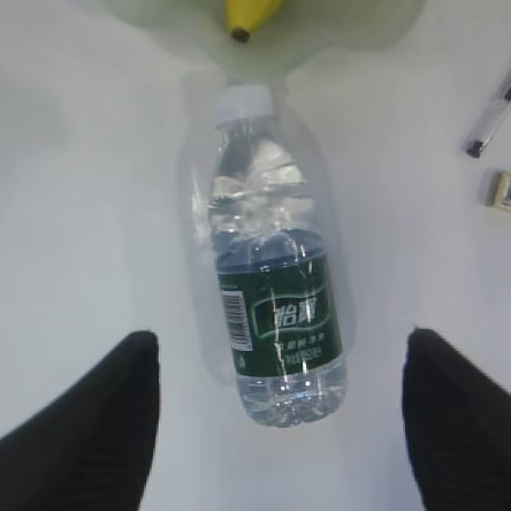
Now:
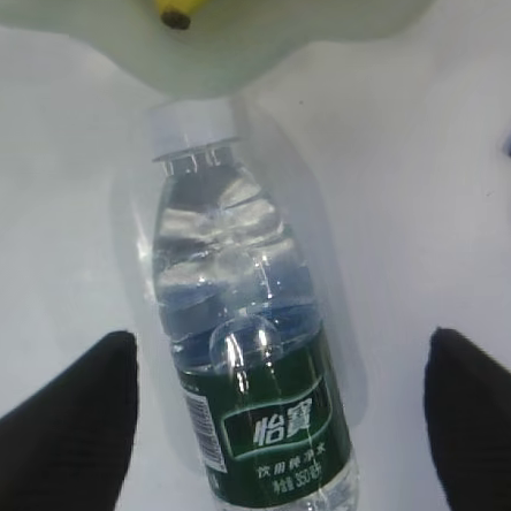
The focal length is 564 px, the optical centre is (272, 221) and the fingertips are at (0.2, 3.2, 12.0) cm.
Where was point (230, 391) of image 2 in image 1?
[261, 285]
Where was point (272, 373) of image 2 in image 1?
[290, 274]
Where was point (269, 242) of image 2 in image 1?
[292, 191]
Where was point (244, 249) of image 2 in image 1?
[274, 193]
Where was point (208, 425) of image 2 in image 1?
[241, 313]
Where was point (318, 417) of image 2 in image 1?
[320, 313]
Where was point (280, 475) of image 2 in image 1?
[291, 351]
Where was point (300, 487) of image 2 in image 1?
[305, 362]
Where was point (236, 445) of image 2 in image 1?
[261, 327]
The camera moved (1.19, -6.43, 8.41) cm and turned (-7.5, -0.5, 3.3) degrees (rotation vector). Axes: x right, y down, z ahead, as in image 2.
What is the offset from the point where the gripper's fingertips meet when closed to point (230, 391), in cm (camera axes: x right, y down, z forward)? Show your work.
Same point in image 1: (261, 285)
Lens distortion: small
With the camera's turn undone = (261, 285) rotated by (7.5, 0.5, -3.3) degrees = (268, 211)
Parallax in y = 211 - 391 = -180 px
Pixels from centre = 211 - 221 = -10 px
Depth = (focal length · move down - pixels from centre · move ahead) / parallax = (564 · (-6.43) - (-10) · 8.41) / (-180) = (-3626.52 - (-84.1)) / (-180) = -3542.42 / (-180) = 19.7 cm
Right of the camera = (x - centre x) · depth / focal length = (230 - 272) · 19.7 / 564 = -1.5 cm
Down from the camera = (y - centre y) · depth / focal length = (391 - 221) · 19.7 / 564 = 5.9 cm
From the fingertips = (right, down, depth) - fingertips = (-1.5, 5.9, 19.7) - (0.2, 3.2, 12.0) = (-1.7, 2.7, 7.7) cm
Between the fingers? no
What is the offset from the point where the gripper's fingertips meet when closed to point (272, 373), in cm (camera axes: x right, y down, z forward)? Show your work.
Same point in image 1: (290, 274)
Lens distortion: small
With the camera's turn undone = (290, 274) rotated by (7.5, 0.5, -3.3) degrees = (296, 199)
Parallax in y = 199 - 373 = -174 px
Pixels from centre = 199 - 221 = -22 px
Depth = (focal length · move down - pixels from centre · move ahead) / parallax = (564 · (-6.43) - (-22) · 8.41) / (-174) = (-3626.52 - (-185.02)) / (-174) = -3441.5 / (-174) = 19.8 cm
Right of the camera = (x - centre x) · depth / focal length = (272 - 272) · 19.8 / 564 = 0.0 cm
Down from the camera = (y - centre y) · depth / focal length = (373 - 221) · 19.8 / 564 = 5.3 cm
From the fingertips = (right, down, depth) - fingertips = (0.0, 5.3, 19.8) - (0.2, 3.2, 12.0) = (-0.2, 2.1, 7.8) cm
Between the fingers? no
